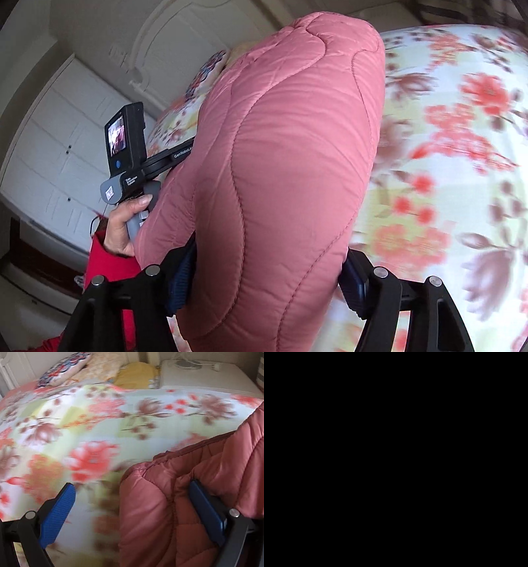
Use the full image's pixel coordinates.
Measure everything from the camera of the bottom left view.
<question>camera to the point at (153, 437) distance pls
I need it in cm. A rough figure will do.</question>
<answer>20 centimeters</answer>
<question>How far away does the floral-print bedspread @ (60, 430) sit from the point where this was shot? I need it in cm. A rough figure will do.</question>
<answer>22 centimeters</answer>
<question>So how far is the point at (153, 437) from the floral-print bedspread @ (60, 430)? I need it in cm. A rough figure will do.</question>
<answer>15 centimeters</answer>
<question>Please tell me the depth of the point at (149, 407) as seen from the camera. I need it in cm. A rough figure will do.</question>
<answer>24 centimeters</answer>
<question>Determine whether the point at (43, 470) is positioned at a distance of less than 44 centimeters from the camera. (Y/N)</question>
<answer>Y</answer>
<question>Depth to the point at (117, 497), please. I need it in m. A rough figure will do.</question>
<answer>0.16 meters</answer>
